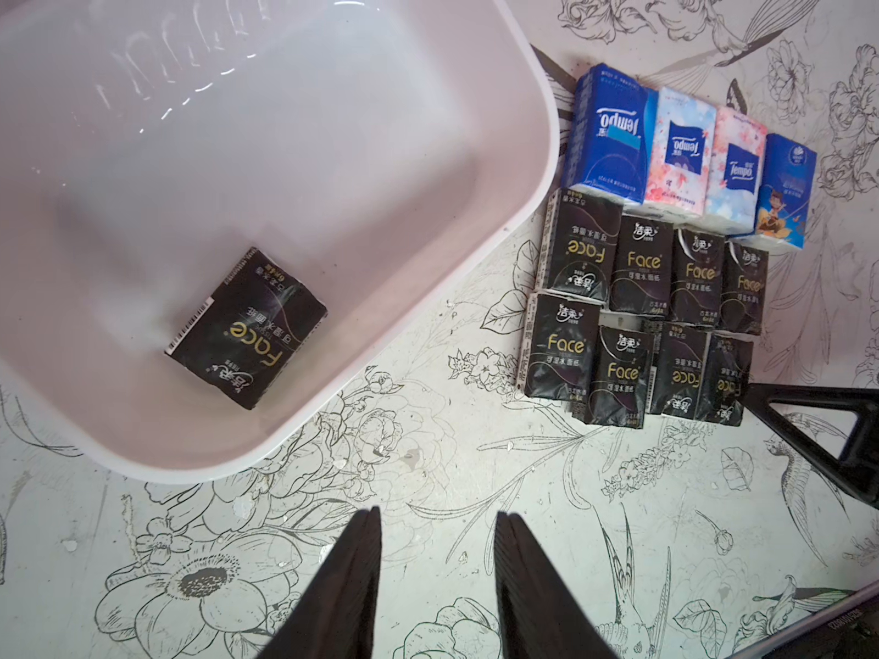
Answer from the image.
The black Face packet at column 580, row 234 is, relative to the gripper in this image, on the right.
With respect to the fingertips, the box at column 609, row 145 shows up on the right side of the frame.
